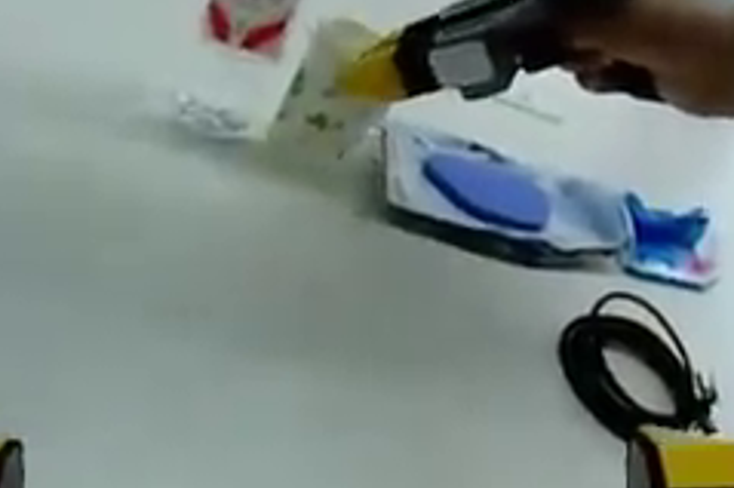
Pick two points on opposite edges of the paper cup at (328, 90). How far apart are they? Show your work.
Actual size ≈ 5.4 cm
Endpoints: (296, 75), (379, 115)
Size in the image = √((379 − 296)² + (115 − 75)²) = 92 px
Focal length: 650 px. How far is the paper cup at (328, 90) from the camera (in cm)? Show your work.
Distance from the camera = focal length × actual size ÷ size in the image = 650 × 5.4 ÷ 92 = 38.2 cm
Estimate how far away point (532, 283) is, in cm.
40.8
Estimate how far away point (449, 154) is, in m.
0.479
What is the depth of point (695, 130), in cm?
95.1
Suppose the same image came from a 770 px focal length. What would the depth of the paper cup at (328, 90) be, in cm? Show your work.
Distance from the camera = focal length × actual size ÷ size in the image = 770 × 5.4 ÷ 92 = 45.2 cm
